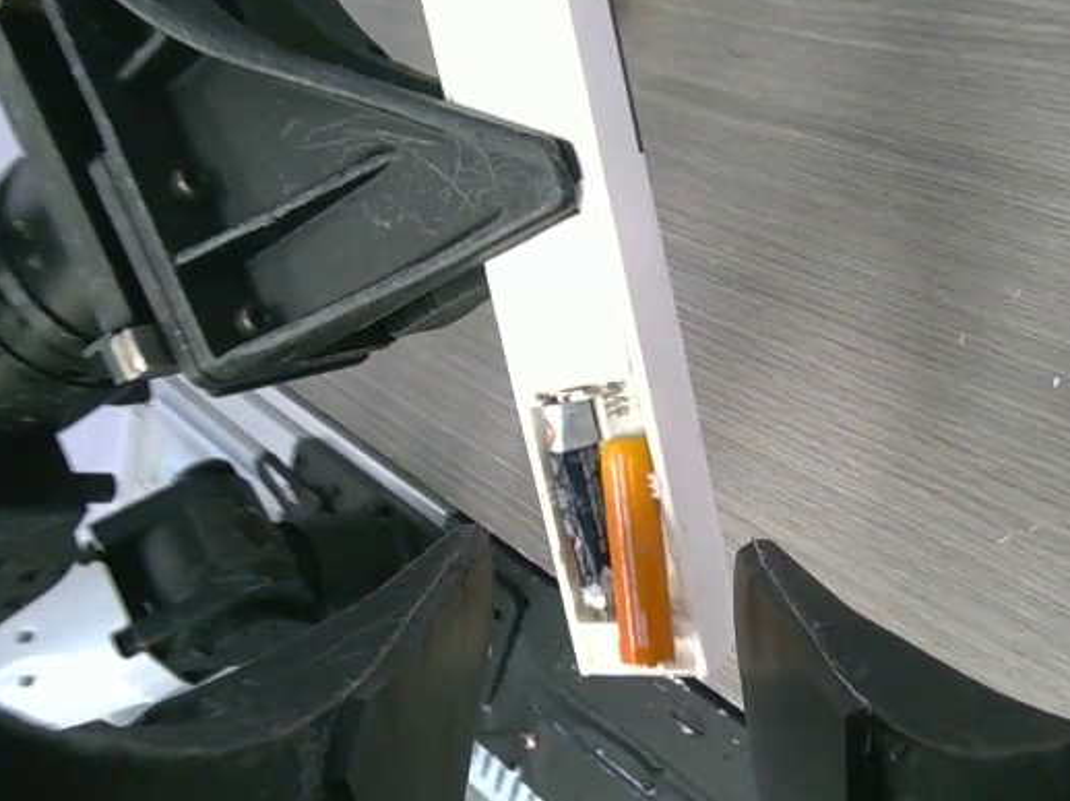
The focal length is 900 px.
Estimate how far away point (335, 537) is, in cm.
45.6
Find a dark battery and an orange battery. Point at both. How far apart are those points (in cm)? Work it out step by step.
Dark battery: pixel (571, 418), depth ≈ 16.7 cm
Orange battery: pixel (626, 463), depth ≈ 16.3 cm
Offset across the image ≈ 1.3 cm
Depth offset = 16.7 - 16.3 = 0.4 cm
Straight-line distance = √(offset across the image² + depth offset²) = √(1.3² + 0.4²) = 1.4 cm
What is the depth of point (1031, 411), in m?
0.30
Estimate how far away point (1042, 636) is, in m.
0.30
